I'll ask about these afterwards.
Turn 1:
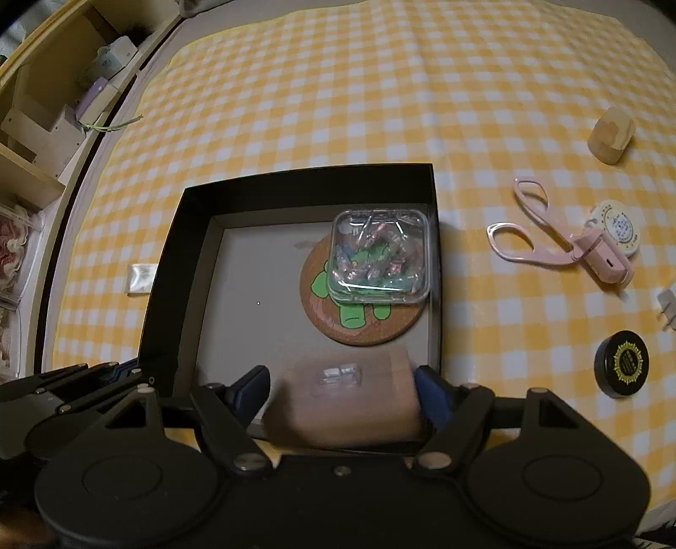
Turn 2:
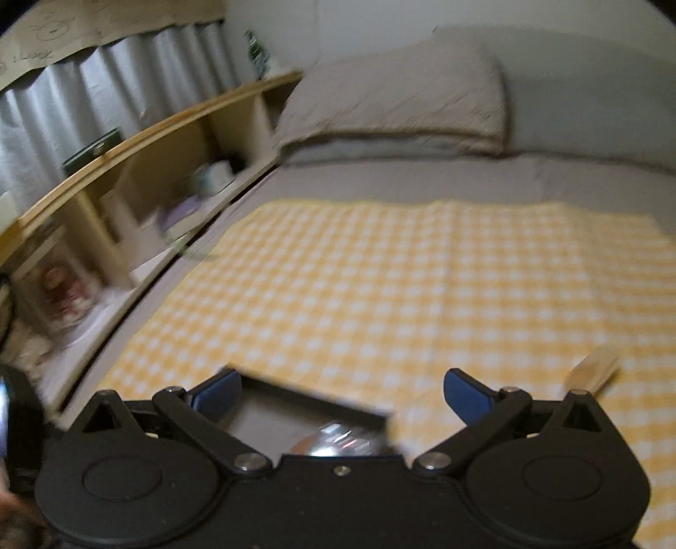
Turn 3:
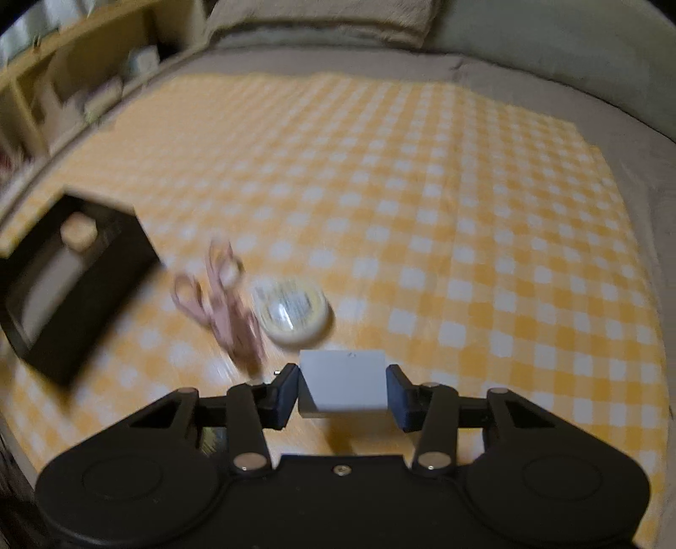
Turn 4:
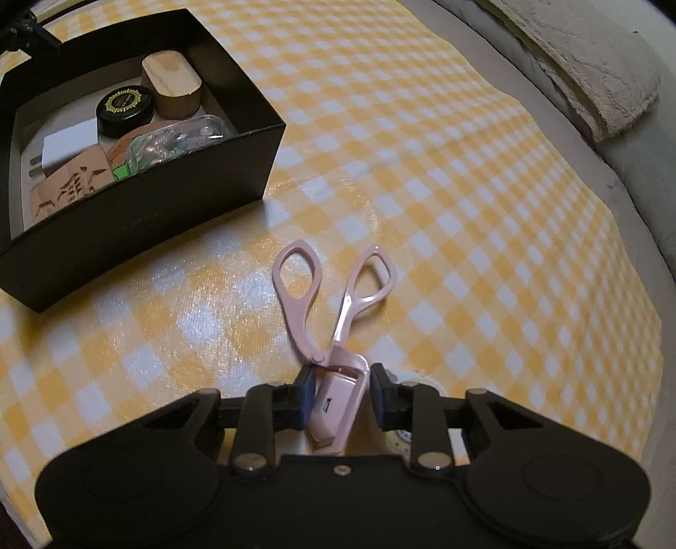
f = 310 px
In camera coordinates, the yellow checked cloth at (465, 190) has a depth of twenty-seven centimetres.
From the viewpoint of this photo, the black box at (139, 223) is thirteen centimetres away.
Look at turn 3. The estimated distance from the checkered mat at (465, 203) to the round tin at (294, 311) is twenty-one centimetres.
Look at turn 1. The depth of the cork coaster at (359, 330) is twenty-two centimetres.
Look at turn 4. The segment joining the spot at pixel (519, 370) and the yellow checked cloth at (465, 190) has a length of seventeen centimetres.
